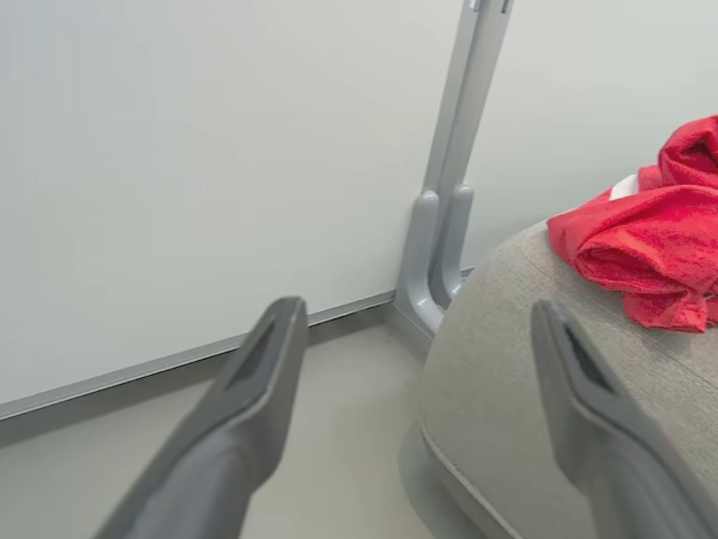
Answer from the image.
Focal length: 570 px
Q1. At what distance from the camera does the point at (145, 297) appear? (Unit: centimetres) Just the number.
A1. 59.3

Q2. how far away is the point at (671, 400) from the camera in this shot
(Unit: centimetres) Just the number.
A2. 35.3

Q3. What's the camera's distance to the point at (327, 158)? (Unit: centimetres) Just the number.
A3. 63.0

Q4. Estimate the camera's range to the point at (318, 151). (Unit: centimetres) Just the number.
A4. 61.8

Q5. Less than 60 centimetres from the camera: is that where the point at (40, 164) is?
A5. yes

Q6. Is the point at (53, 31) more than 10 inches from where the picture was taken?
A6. yes

